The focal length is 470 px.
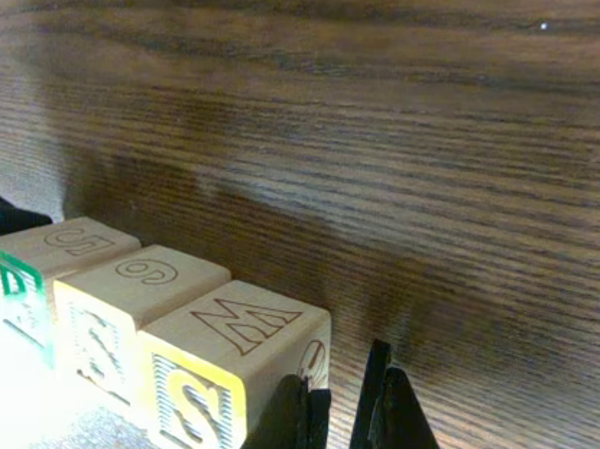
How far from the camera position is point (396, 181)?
0.090 m

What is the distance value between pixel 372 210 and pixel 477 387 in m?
0.041

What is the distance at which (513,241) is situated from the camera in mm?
81

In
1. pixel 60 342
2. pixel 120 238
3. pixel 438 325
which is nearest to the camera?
pixel 438 325

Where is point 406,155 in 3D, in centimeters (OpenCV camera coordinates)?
(2.0, -1.3, 8.8)

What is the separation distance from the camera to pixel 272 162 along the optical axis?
106 millimetres

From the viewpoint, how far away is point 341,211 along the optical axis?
0.099 m

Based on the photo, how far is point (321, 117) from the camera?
96 mm

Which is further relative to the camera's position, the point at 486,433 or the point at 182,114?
the point at 182,114

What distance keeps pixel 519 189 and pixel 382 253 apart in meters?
0.029

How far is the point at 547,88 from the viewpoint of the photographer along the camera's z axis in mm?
72

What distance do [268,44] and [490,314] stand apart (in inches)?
2.76

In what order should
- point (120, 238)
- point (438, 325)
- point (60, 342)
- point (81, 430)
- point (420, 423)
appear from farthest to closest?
1. point (81, 430)
2. point (120, 238)
3. point (60, 342)
4. point (438, 325)
5. point (420, 423)

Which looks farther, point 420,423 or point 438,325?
point 438,325

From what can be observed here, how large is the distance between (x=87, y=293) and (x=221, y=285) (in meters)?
0.030

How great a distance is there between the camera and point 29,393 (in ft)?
0.729

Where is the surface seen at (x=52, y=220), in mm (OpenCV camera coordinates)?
(-87, -2, 167)

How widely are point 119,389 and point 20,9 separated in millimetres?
120

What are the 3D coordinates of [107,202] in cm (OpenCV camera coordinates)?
(-5.9, -0.7, 14.6)

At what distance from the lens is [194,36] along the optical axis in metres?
0.110

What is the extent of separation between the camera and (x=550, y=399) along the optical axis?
84 mm

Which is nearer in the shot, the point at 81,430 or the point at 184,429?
the point at 184,429

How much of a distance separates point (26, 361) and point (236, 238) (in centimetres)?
15.6
